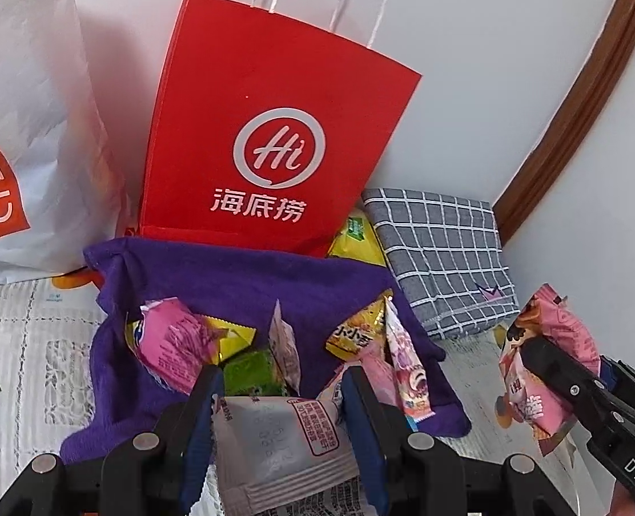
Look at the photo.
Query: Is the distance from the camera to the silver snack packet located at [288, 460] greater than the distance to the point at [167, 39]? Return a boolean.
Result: false
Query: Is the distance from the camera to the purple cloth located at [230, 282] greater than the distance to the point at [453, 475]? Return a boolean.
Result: true
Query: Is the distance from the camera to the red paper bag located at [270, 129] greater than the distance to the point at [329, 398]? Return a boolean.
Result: true
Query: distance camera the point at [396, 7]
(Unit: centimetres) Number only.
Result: 34
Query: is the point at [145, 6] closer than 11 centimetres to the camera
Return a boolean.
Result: false
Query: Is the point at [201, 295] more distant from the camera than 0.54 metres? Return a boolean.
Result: false
